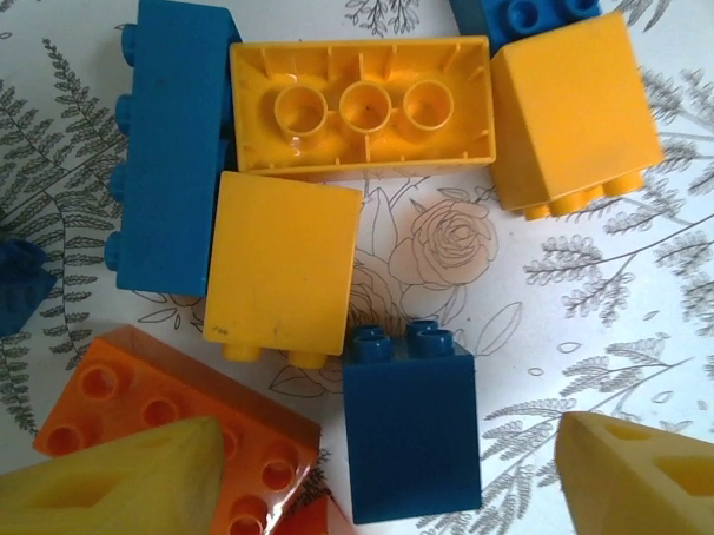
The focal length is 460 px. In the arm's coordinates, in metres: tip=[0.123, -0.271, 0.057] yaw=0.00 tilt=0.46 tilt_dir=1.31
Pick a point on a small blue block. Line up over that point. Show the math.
Small blue block: at (412, 425)
Going straight down, the gripper lands at: (382, 415)
Offset right in the picture ≈ 0.007 m
Offset up in the picture ≈ -0.002 m
Picture right, in the arm's axes = (cos(yaw), sin(yaw)) = (cos(0.00), sin(0.00)) = (1.000, 0.000)
Picture up, in the arm's axes = (-sin(yaw), cos(yaw)) = (0.000, 1.000)
Move = offset right × picture right + offset up × picture up = 0.007 × (1.000, 0.000) + (-0.002) × (0.000, 1.000) = (0.007, -0.002) m
New position = tip + move = (0.123, -0.271) + (0.007, -0.002) = (0.130, -0.273) m
Length of the move = √(0.007² + (-0.002)²) = 0.007 m
Lined up already (within 0.02 m)? 0.007 < 0.02, so yes
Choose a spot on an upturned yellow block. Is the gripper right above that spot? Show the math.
Upturned yellow block: at (361, 107)
Going straight down, the gripper lands at: (382, 415)
Offset right in the picture ≈ -0.003 m
Offset up in the picture ≈ 0.076 m
Picture right, in the arm's axes = (cos(yaw), sin(yaw)) = (cos(0.00), sin(0.00)) = (1.000, 0.000)
Picture up, in the arm's axes = (-sin(yaw), cos(yaw)) = (0.000, 1.000)
Move = offset right × picture right + offset up × picture up = -0.003 × (1.000, 0.000) + 0.076 × (0.000, 1.000) = (-0.003, 0.076) m
New position = tip + move = (0.123, -0.271) + (-0.003, 0.076) = (0.120, -0.195) m
Length of the move = √((-0.003)² + 0.076²) = 0.076 m
Lined up (within 0.02 m)? 0.076 ≥ 0.02, so no
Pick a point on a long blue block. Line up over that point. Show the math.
Long blue block: at (170, 149)
Going straight down, the gripper lands at: (382, 415)
Offset right in the picture ≈ -0.046 m
Offset up in the picture ≈ 0.061 m
Picture right, in the arm's axes = (cos(yaw), sin(yaw)) = (cos(0.00), sin(0.00)) = (1.000, 0.000)
Picture up, in the arm's axes = (-sin(yaw), cos(yaw)) = (0.000, 1.000)
Move = offset right × picture right + offset up × picture up = -0.046 × (1.000, 0.000) + 0.061 × (0.000, 1.000) = (-0.046, 0.061) m
New position = tip + move = (0.123, -0.271) + (-0.046, 0.061) = (0.077, -0.210) m
Length of the move = √((-0.046)² + 0.061²) = 0.076 m
Lined up already (within 0.02 m)? 0.076 ≥ 0.02, so no
